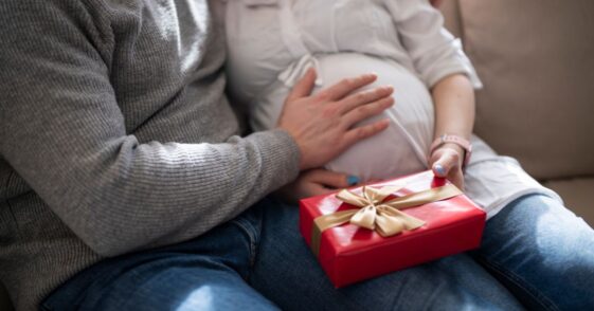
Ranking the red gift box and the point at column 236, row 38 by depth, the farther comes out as the point at column 236, row 38.
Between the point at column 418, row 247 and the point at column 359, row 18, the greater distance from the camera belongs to the point at column 359, row 18.
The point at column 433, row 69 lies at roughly 1.35 m from the camera.
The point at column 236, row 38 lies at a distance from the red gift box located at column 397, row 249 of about 0.50 m.
